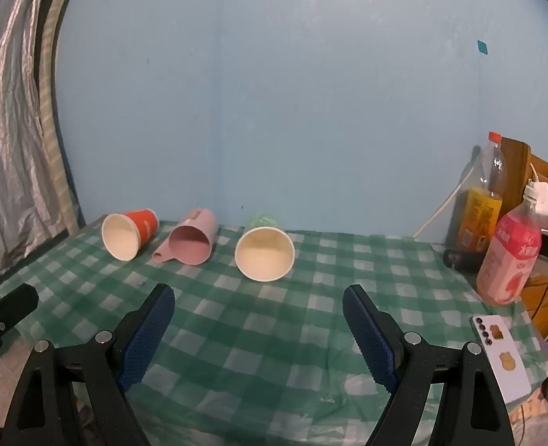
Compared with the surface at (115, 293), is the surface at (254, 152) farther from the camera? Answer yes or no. Yes.
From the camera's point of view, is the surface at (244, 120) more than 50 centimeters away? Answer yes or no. No.
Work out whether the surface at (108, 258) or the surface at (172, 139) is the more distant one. The surface at (172, 139) is further away.
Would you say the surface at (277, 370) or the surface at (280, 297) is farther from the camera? The farther one is the surface at (280, 297).
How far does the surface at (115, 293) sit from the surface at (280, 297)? About 24.8 centimeters, straight-line.
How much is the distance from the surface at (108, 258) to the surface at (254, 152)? Approximately 34.9 centimeters.
